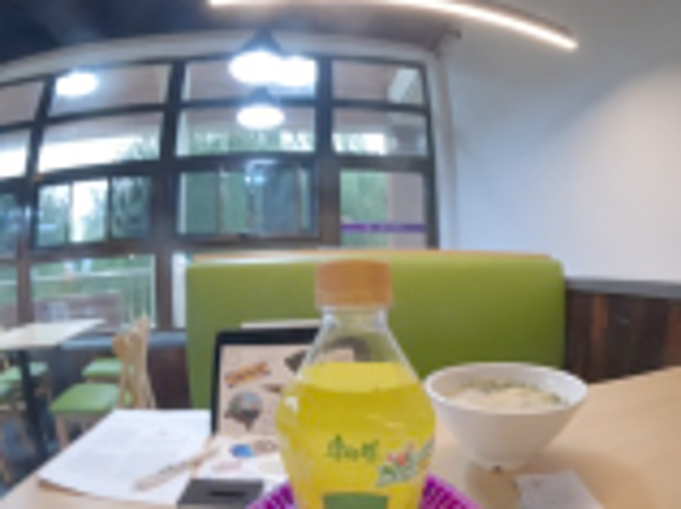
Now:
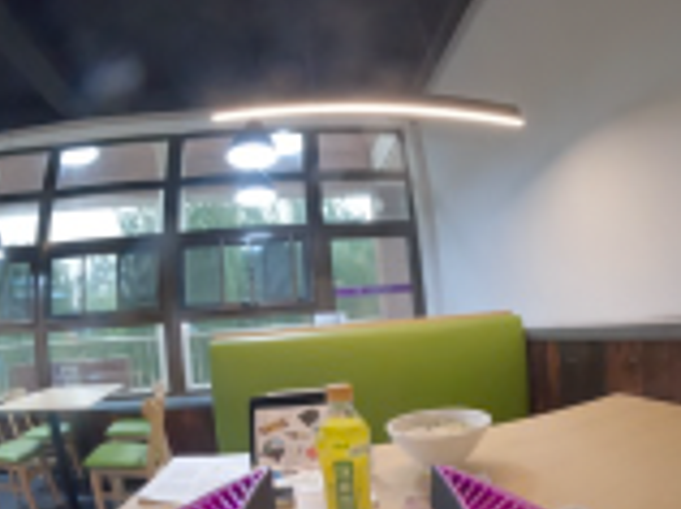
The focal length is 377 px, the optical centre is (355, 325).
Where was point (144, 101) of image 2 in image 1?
[146, 23]
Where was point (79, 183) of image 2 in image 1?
[73, 109]
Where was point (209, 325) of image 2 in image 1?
[201, 256]
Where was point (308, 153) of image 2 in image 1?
[321, 79]
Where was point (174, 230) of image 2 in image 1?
[171, 156]
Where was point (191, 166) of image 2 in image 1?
[194, 89]
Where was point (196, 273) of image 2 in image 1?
[191, 201]
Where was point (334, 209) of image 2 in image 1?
[345, 140]
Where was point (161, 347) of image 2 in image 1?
[152, 280]
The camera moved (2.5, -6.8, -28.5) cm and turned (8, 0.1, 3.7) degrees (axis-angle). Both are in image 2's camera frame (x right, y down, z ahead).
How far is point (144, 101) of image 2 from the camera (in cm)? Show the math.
Same point in image 1: (146, 23)
Lens distortion: too large to triangulate
Depth by eye ≈ 252.9 cm
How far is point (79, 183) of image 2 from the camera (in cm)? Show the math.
Same point in image 1: (73, 109)
Lens distortion: too large to triangulate
Depth by eye ≈ 268.0 cm
